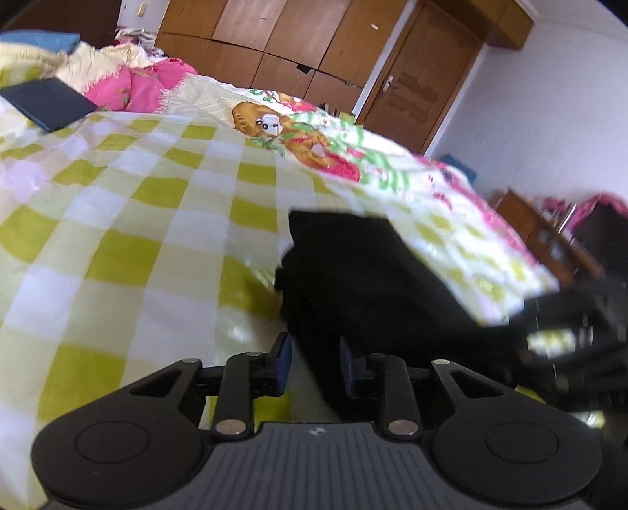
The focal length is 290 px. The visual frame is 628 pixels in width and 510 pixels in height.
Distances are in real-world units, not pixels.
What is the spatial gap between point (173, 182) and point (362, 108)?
2762 mm

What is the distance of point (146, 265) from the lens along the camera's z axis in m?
0.20

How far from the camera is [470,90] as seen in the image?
241.5 centimetres

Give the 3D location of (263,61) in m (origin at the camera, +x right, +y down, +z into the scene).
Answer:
(-0.386, -1.507, 1.683)

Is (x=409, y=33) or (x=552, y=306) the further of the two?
(x=409, y=33)

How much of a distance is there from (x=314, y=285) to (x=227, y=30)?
2216mm

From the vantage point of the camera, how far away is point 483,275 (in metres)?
0.51

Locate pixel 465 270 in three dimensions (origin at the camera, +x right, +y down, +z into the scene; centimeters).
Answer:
(27.0, -0.2, 48.8)

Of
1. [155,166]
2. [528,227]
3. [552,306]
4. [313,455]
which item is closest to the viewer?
[313,455]

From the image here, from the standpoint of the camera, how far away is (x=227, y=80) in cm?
172.2

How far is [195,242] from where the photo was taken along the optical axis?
0.24 meters

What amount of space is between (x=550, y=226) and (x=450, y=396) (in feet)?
5.85

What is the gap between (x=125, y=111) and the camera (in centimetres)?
44.5

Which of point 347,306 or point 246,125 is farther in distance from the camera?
point 246,125

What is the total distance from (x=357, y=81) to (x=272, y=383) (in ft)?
7.88

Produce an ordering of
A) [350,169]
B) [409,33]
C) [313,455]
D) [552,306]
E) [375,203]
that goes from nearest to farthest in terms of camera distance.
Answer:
1. [313,455]
2. [552,306]
3. [375,203]
4. [350,169]
5. [409,33]

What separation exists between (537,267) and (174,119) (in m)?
1.14

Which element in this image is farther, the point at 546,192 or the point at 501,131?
the point at 501,131

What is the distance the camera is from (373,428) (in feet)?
0.20

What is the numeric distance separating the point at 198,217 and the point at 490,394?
0.28 meters

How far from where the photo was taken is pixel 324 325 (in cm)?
17.2

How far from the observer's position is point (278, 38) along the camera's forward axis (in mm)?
1579

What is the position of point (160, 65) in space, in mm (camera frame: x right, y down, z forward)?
(-573, -754, 757)
